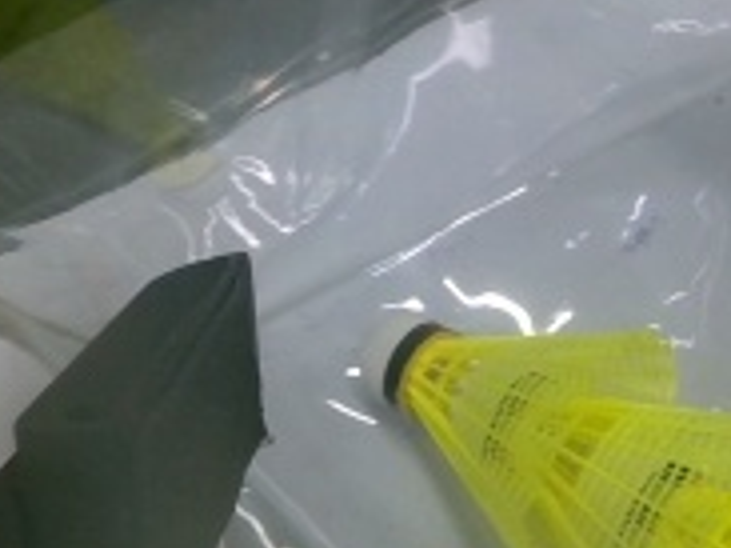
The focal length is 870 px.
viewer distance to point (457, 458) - 21.9 centimeters
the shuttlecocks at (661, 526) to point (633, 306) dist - 8.3 centimeters
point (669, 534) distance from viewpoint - 18.3 centimeters
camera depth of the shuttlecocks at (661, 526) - 18.4 centimeters
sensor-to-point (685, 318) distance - 24.5 centimeters
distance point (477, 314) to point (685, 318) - 6.1 centimeters
